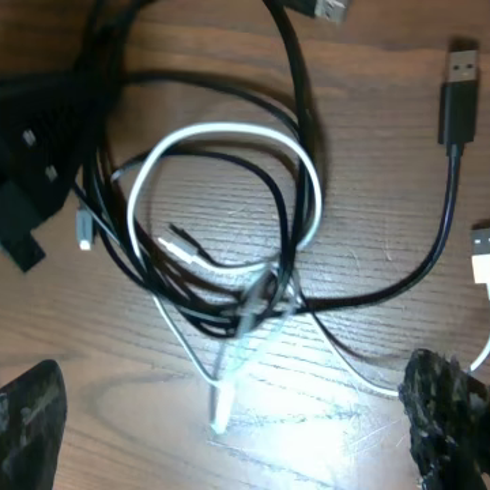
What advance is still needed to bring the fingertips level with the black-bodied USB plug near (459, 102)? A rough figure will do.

0.13 metres

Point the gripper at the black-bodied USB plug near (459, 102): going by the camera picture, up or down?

Up

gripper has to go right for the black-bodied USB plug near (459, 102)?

Yes

